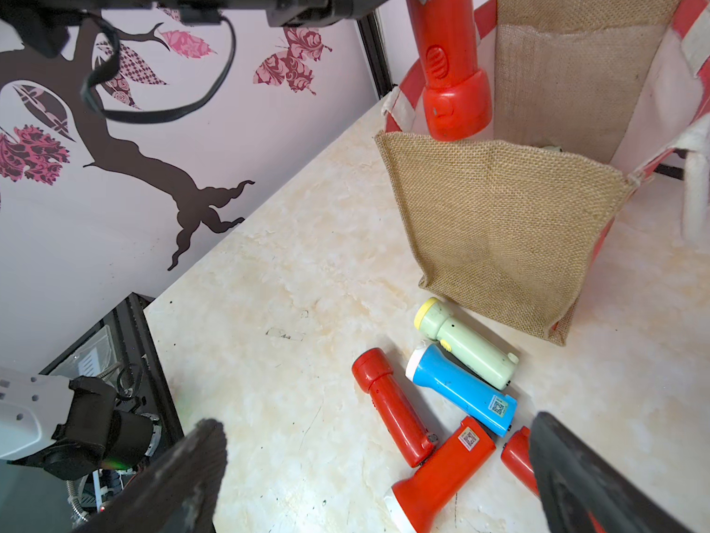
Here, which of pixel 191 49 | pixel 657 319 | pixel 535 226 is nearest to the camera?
pixel 535 226

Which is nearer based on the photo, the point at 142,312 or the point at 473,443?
the point at 473,443

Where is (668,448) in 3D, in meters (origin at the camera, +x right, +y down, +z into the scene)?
(0.290, 0.157, 0.273)

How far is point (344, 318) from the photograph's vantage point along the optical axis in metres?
0.470

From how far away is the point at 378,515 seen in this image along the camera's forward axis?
334 millimetres

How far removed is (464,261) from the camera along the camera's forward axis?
0.357m

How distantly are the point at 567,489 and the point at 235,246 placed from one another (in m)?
0.643

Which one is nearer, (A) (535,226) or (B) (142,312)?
(A) (535,226)

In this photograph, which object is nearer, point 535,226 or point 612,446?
point 535,226

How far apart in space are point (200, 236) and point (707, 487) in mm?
824

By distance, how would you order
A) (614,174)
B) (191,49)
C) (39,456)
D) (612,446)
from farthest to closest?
1. (191,49)
2. (39,456)
3. (612,446)
4. (614,174)

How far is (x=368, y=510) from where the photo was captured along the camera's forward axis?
1.114 ft

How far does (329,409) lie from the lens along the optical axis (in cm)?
41.0

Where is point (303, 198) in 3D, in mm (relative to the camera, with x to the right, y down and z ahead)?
(-104, -131, 647)

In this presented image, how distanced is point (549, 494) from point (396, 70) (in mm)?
826

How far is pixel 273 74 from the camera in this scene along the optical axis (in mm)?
637

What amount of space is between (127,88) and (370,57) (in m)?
0.492

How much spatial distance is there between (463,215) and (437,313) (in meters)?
0.135

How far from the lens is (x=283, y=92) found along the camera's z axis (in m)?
0.664

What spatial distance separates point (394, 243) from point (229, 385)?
12.60 inches

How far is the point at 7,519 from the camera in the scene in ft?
1.628

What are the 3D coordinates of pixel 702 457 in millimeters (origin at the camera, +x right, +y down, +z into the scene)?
(311, 159, 262)

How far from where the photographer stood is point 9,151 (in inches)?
19.04
